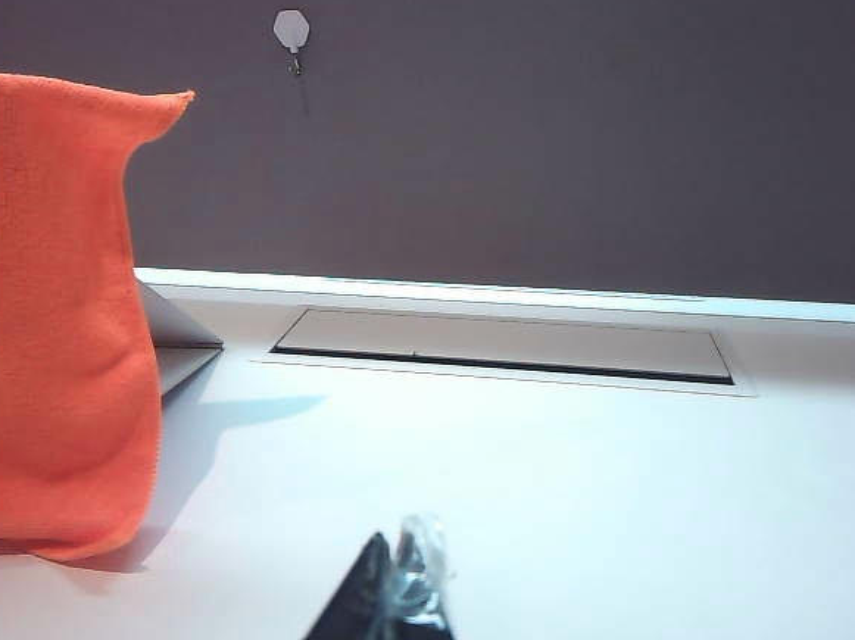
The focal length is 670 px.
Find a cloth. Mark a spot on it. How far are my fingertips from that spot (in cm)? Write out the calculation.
Where the fingertips would meet: at (396, 545), depth: about 9.6 cm
Cloth: at (72, 415), depth: about 34.1 cm
Forward = object depth - fingertip depth = 34.1 - 9.6 = 24.5 cm
Right of the fingertips: about -18.6 cm
Down from the fingertips: about 2.9 cm
Distance = sqrt(forward^2 + right^2 + down^2) = sqrt(24.5^2 + (-18.6)^2 + 2.9^2) = 30.9 cm
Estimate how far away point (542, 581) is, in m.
0.328
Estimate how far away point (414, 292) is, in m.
0.652
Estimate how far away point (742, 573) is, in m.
0.334
